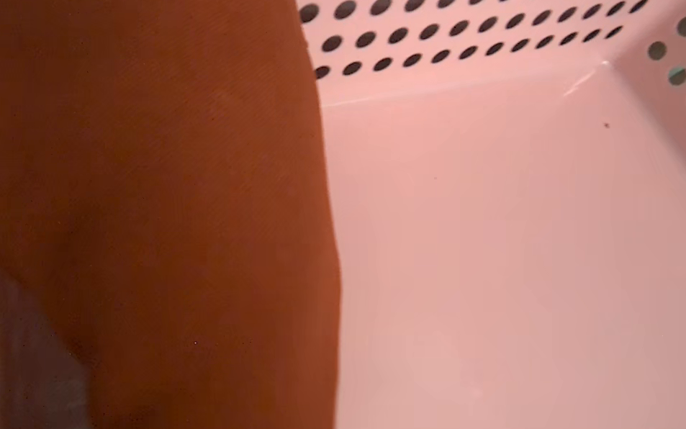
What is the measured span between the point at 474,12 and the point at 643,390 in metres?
0.143

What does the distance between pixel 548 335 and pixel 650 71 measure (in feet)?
0.424

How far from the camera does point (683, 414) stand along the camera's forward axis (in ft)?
0.714

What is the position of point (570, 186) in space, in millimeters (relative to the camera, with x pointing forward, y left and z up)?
(233, -92, 13)

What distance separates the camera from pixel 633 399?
21.0 centimetres

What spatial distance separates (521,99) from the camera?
236 mm

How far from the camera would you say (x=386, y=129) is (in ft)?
0.667

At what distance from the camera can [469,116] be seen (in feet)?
0.727

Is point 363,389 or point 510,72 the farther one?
point 510,72

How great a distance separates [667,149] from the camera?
0.858ft

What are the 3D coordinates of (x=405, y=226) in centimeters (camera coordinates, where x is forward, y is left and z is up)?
(19.7, -2.1, -0.3)

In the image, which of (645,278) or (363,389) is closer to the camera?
(363,389)

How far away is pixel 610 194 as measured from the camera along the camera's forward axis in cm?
23.8

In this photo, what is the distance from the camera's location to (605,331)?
0.214 meters

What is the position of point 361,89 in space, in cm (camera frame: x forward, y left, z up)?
(19.4, -0.6, 4.6)

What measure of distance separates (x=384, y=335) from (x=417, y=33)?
0.331ft

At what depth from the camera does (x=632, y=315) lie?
0.221 meters

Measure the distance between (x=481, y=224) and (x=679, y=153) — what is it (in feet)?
0.370

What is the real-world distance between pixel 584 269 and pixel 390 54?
0.111m

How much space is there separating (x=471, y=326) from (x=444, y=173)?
0.056 m
